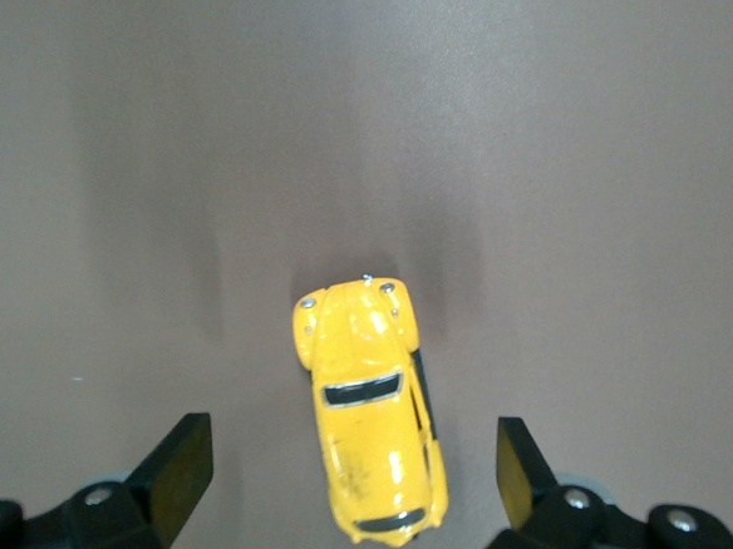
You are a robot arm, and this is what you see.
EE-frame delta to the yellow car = left: 0 cm / up: 3 cm / forward: 2 cm
